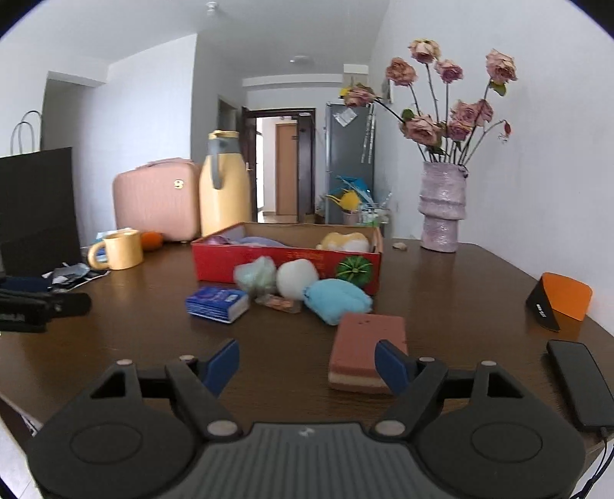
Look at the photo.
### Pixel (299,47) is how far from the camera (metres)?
2.84 meters

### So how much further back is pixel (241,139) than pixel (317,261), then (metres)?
3.75 meters

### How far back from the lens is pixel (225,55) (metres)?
2.89 meters

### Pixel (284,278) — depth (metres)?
0.40 meters

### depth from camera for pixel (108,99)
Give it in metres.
2.42 meters

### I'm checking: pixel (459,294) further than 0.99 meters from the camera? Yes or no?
no

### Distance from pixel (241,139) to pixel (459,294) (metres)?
4.57 meters

